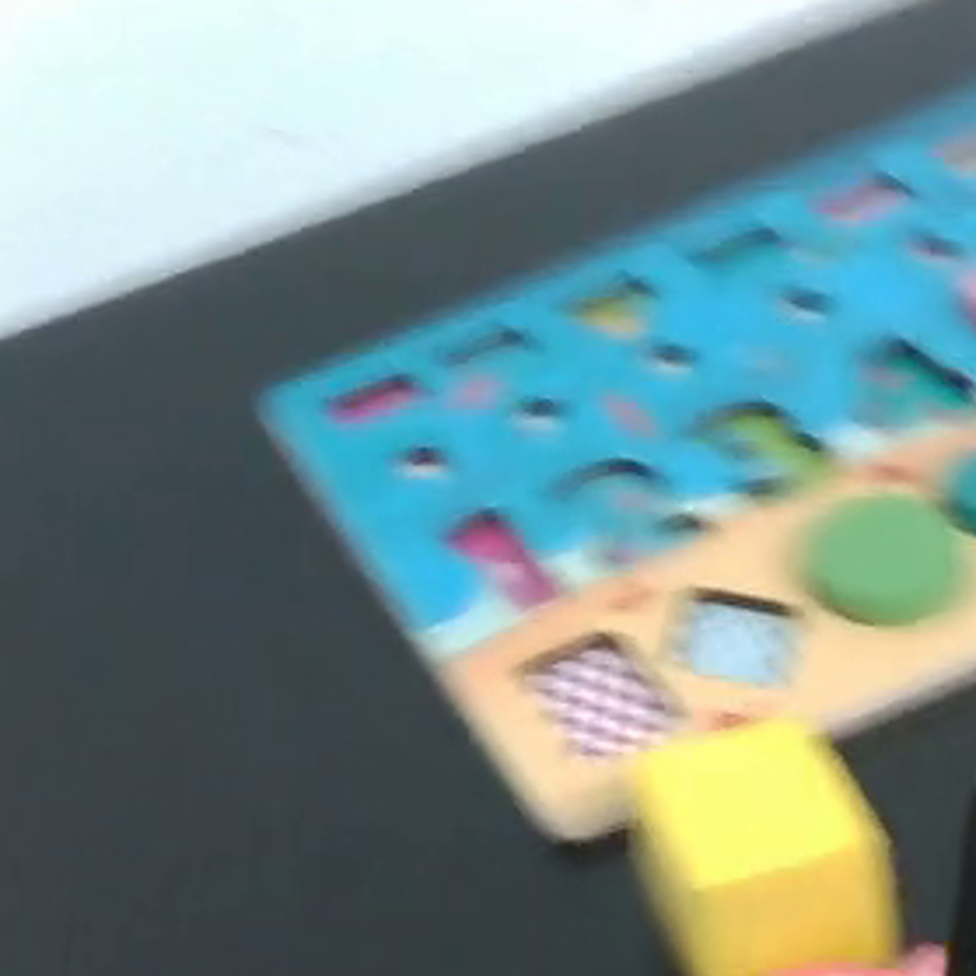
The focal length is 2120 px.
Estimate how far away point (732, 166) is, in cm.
64.2
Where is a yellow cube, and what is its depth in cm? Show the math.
Position in the image: (757, 844)
Edges: (722, 729), (799, 968)
Apparent size = √((799 − 722)² + (968 − 729)²) = 251 px
Physical size ≈ 4.6 cm
Depth = focal length × physical size / apparent size = 2120 × 4.6 / 251 = 38.9 cm
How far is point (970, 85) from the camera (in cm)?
63.9
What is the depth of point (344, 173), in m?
0.675
